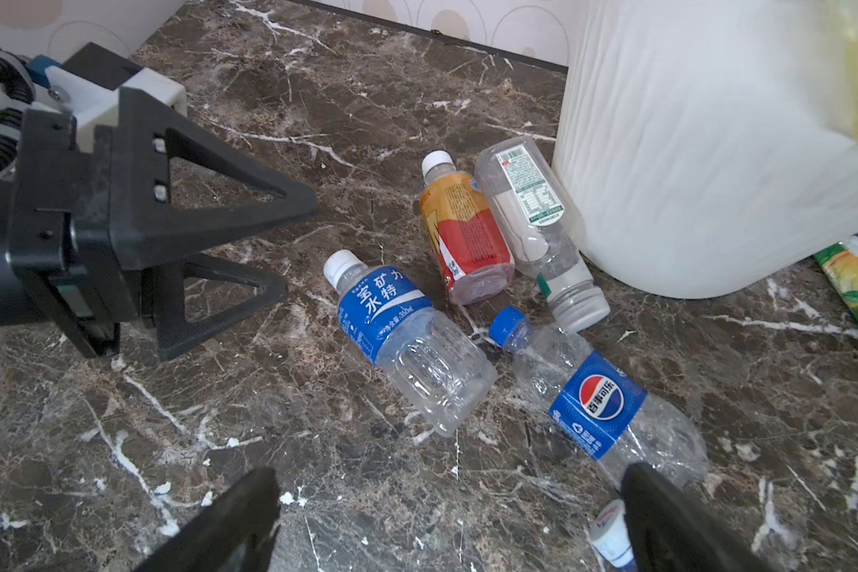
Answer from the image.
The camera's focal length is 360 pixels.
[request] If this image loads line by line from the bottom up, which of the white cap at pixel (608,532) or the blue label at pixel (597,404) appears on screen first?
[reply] the white cap
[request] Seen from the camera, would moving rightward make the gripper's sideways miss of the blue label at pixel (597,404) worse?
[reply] no
